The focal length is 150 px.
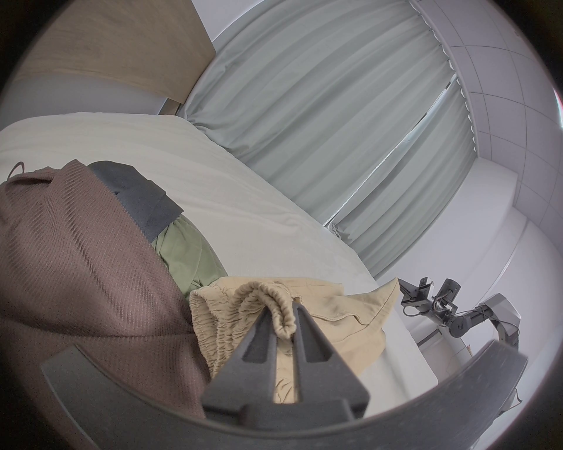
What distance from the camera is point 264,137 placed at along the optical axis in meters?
0.917

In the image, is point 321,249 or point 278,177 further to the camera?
point 278,177

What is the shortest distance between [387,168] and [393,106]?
1.767 feet

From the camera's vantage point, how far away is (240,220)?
0.365m

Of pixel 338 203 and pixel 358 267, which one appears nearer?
pixel 358 267

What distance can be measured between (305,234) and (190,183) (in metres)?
0.511

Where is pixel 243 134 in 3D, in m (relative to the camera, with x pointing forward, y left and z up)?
(0.871, 0.241, 0.578)

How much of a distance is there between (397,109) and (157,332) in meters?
1.672

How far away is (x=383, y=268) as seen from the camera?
1.804 metres

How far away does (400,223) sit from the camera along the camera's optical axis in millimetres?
1469

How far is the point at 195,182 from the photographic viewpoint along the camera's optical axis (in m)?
0.337

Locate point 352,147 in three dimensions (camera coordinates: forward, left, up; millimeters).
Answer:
(1013, -537, 587)

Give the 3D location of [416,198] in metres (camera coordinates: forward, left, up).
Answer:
(1.349, -1.535, 0.302)

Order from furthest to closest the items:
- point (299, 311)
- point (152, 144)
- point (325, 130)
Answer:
point (325, 130)
point (152, 144)
point (299, 311)

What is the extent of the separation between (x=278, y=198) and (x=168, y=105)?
873 mm

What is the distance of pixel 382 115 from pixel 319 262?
1.245m

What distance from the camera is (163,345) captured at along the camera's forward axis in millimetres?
69

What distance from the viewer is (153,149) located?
28.6 centimetres

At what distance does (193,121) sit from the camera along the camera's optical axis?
0.753m

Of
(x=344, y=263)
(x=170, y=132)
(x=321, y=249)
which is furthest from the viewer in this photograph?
(x=344, y=263)

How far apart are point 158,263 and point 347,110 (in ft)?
4.174

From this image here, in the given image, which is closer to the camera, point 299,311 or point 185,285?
point 299,311

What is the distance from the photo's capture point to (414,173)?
3.756 ft
